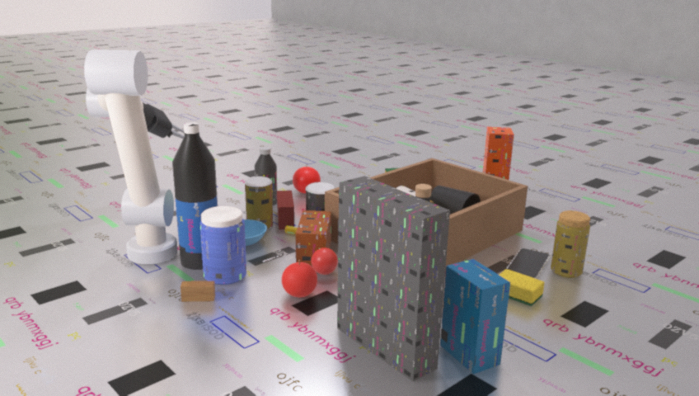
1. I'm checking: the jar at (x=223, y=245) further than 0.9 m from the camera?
Yes.
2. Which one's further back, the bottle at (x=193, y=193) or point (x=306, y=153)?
point (x=306, y=153)
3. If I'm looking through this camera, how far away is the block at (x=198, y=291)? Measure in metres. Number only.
1.27
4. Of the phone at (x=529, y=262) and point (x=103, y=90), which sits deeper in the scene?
phone at (x=529, y=262)
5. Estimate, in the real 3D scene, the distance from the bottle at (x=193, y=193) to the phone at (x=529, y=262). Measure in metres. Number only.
0.75
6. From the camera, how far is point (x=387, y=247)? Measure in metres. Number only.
1.03
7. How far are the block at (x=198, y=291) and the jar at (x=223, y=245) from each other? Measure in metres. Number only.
0.10
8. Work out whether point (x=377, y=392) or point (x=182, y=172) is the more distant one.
point (x=182, y=172)
